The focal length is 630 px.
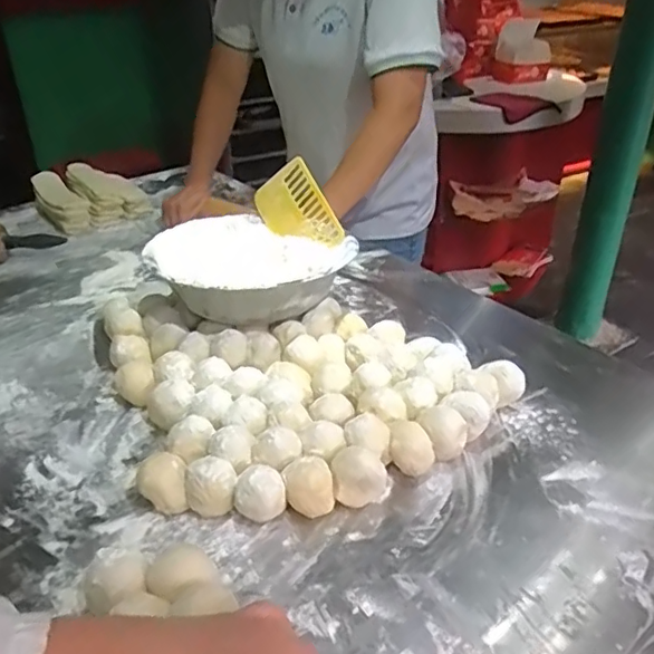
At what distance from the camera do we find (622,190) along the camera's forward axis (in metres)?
2.116

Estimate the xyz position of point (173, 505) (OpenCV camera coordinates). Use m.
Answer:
(-0.150, 0.174, 0.614)

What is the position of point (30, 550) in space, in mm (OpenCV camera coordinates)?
(-277, 209, 587)

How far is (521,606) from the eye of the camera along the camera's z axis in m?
0.529

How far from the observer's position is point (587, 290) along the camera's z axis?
2272 mm

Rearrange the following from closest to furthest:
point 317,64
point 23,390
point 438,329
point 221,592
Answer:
1. point 221,592
2. point 23,390
3. point 438,329
4. point 317,64

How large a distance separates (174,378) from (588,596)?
475 millimetres

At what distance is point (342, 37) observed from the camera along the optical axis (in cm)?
105.1

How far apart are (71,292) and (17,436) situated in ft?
1.156

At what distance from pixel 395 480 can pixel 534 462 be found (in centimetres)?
15.3

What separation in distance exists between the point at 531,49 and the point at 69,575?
2.513 meters

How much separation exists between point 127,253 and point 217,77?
1.270 feet

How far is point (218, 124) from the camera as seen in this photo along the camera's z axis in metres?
1.239

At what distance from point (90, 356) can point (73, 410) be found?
0.335ft

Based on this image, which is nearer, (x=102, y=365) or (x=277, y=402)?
(x=277, y=402)

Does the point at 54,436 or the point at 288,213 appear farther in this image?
the point at 288,213

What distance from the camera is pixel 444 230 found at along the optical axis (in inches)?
92.51

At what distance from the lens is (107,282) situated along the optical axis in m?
1.031

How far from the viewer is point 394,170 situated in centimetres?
121.8

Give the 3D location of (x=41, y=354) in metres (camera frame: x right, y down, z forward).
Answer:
(-0.401, 0.038, 0.881)

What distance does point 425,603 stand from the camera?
535 mm

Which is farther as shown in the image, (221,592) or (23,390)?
(23,390)

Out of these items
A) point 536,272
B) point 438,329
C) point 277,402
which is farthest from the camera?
point 536,272
